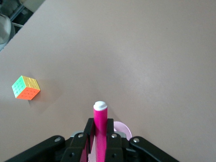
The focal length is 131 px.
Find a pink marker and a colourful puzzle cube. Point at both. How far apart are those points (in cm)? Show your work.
Pink marker: pixel (100, 117), depth ≈ 13.9 cm
Colourful puzzle cube: pixel (25, 87), depth ≈ 44.6 cm
Gap in the image plane ≈ 27.7 cm
Depth gap = 44.6 - 13.9 = 30.7 cm
Distance = √(gap in the image plane² + depth gap²) = √(27.7² + 30.7²) = 41.3 cm
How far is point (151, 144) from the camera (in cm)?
10.5
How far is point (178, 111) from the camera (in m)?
0.30
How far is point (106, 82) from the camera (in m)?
0.39
